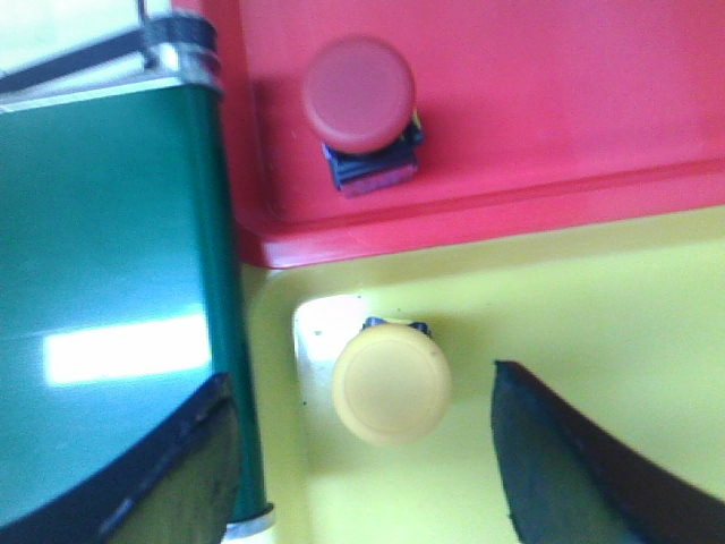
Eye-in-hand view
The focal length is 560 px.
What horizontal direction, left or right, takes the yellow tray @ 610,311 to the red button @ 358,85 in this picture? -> left
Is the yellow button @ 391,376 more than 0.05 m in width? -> no
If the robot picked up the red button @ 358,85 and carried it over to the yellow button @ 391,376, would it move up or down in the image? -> down
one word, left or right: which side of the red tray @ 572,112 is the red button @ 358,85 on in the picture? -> left
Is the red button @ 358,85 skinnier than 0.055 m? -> yes
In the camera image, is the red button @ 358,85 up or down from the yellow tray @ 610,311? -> up
